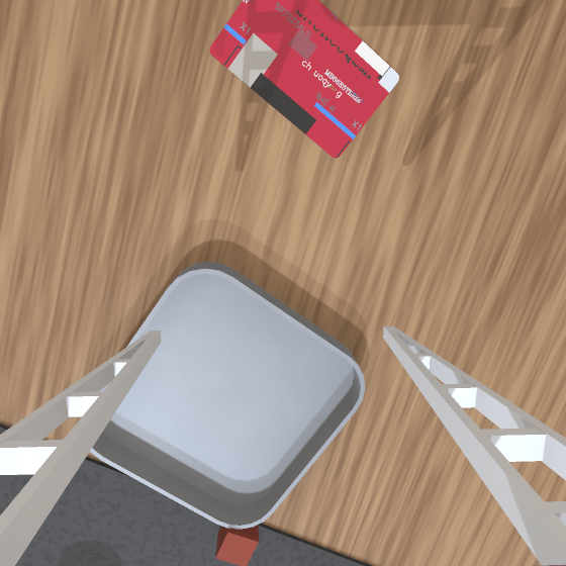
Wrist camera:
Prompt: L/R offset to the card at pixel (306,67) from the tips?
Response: Right 0.019 metres

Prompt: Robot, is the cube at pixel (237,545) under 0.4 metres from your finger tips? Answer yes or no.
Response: Yes

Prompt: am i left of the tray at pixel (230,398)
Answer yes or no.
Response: No

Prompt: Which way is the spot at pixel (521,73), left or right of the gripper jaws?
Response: Right

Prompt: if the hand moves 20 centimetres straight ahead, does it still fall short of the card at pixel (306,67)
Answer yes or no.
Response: No

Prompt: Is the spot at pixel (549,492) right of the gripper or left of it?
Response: Right

